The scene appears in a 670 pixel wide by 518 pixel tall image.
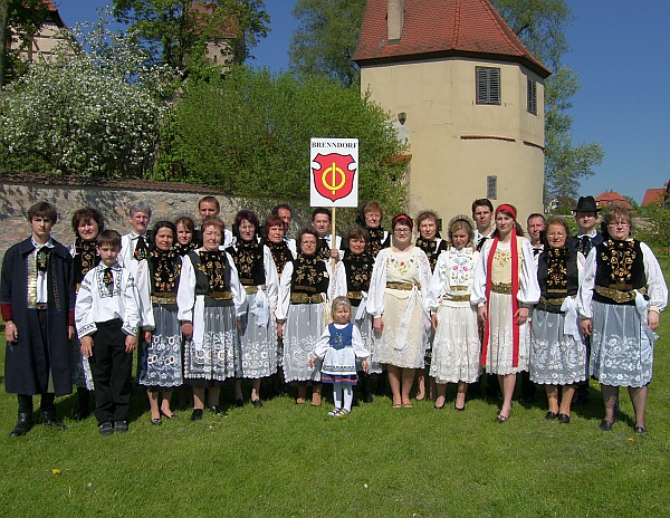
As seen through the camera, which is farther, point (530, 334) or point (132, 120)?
point (132, 120)

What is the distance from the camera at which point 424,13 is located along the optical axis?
22.1 m

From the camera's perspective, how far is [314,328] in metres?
6.28

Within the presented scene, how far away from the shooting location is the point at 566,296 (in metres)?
5.67

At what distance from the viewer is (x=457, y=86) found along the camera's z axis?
20469mm

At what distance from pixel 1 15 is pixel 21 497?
13.4 metres

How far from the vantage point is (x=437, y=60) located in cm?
2066

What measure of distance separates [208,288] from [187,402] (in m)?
1.38

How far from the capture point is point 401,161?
2073cm

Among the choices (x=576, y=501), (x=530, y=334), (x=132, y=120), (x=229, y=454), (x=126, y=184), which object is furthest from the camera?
(x=132, y=120)

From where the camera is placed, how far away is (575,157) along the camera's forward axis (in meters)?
32.3

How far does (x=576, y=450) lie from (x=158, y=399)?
3.79m

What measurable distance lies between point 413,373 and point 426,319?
0.55 m

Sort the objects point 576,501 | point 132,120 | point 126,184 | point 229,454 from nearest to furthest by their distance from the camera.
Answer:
point 576,501
point 229,454
point 126,184
point 132,120

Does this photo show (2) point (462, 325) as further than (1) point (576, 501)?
Yes

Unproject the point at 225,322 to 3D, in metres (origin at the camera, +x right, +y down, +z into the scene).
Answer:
(-1.03, 0.59, 5.79)

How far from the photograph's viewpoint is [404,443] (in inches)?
205

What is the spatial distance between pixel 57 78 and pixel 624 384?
15973 mm

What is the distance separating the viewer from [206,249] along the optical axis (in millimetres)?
5734

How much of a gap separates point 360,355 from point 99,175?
44.1 feet

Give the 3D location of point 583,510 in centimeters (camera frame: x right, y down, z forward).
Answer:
(162, 165, 404)

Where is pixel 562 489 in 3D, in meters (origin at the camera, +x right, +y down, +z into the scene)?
(1.60, 1.62, 4.34)

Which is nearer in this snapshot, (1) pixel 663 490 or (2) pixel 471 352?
(1) pixel 663 490
